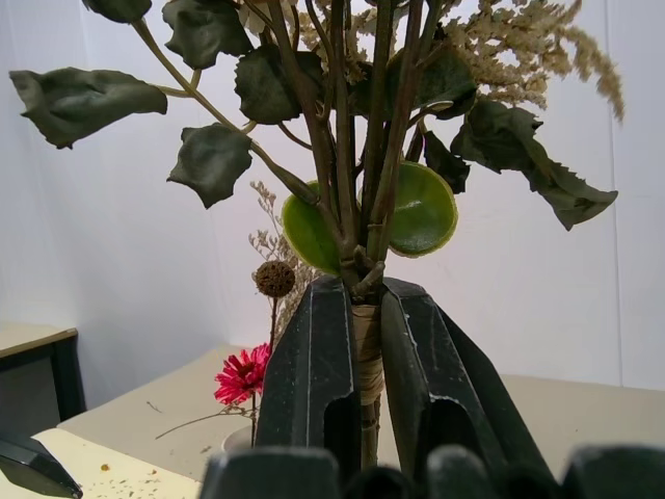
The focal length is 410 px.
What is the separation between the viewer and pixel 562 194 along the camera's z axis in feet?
0.371

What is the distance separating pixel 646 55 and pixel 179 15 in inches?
23.60

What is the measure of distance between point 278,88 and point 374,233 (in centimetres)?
4.3

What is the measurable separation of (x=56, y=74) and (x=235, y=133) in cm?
4.8

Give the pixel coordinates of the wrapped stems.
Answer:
(366,358)

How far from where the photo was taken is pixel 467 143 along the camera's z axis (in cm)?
11.9

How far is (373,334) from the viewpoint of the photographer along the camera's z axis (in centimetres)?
9.9

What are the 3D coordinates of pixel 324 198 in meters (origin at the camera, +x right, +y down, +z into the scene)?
(-0.001, -0.012, 0.102)

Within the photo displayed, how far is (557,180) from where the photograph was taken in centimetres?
11.1

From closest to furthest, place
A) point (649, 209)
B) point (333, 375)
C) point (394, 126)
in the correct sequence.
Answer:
point (333, 375) < point (394, 126) < point (649, 209)

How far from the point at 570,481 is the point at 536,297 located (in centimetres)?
63.5

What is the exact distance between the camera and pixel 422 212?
10.5 centimetres

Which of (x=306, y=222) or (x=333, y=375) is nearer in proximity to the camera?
(x=333, y=375)

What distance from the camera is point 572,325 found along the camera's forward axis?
59.4 centimetres

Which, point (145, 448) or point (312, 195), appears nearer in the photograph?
point (312, 195)

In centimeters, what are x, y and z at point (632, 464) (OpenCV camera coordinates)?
(3.2, 2.3, 4.3)

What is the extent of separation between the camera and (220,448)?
0.540 metres

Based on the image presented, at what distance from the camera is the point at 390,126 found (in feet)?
0.323
